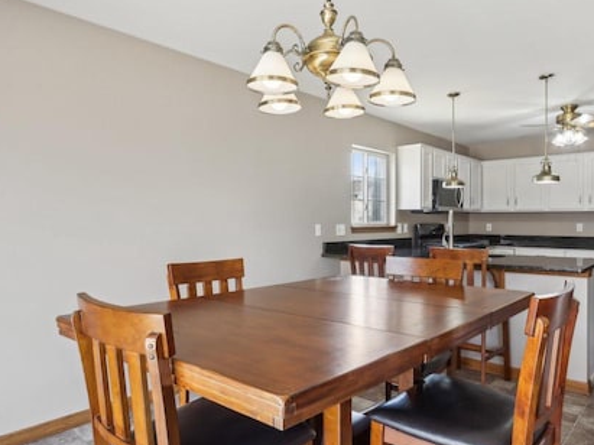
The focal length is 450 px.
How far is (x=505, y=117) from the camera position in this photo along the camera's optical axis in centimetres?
498

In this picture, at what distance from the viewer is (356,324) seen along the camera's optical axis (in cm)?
152

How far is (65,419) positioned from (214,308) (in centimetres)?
154

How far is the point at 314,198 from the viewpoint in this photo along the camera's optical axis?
167 inches

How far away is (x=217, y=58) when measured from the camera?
332cm

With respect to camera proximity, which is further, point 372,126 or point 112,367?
point 372,126

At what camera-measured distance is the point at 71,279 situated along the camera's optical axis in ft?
8.91

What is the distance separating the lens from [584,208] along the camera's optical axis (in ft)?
18.1

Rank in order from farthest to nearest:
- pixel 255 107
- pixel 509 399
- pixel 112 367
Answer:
pixel 255 107, pixel 509 399, pixel 112 367

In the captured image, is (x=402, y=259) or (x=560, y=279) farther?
(x=560, y=279)

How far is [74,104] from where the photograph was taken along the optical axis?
2.71 metres

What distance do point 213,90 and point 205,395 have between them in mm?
2759

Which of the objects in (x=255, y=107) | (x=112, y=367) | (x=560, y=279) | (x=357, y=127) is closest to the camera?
(x=112, y=367)

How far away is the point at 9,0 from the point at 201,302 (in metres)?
1.95

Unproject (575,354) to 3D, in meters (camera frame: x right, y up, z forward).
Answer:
(1.91, -0.90, 3.05)

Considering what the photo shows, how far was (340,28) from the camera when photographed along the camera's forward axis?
2.80 m

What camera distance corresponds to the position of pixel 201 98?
11.0 feet

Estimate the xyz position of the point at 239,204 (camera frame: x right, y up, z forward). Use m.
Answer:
(-0.45, 0.15, 3.60)

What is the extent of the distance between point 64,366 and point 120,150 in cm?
131

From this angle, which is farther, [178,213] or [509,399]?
[178,213]

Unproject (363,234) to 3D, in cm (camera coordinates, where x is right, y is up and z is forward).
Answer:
(71, -12, 481)

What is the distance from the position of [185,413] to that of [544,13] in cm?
271

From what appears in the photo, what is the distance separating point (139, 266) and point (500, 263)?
2508 mm
